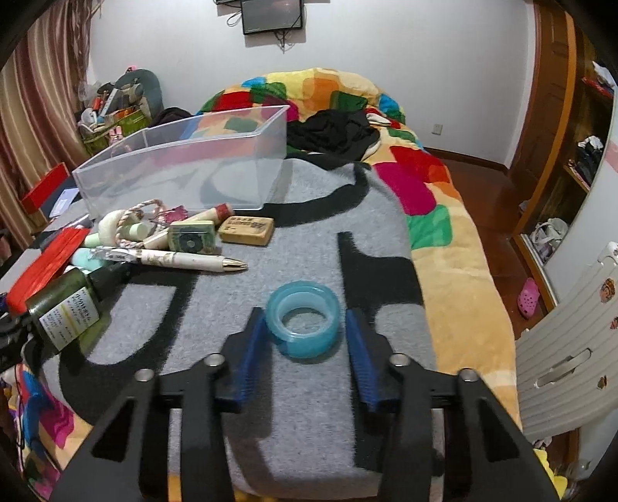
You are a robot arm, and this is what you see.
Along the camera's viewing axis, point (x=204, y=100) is 144.0 cm out.
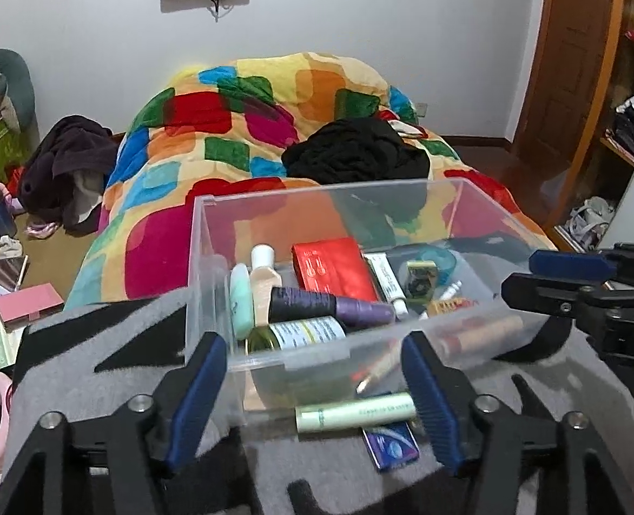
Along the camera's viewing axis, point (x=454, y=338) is 17.5 cm out.
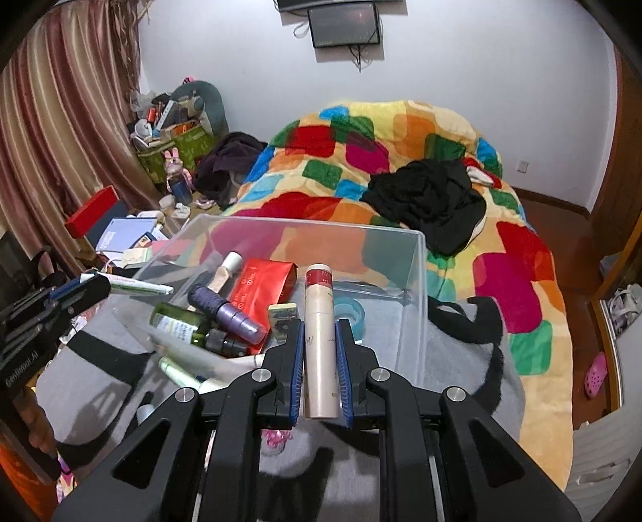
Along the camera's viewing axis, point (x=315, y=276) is 14.2 cm out.
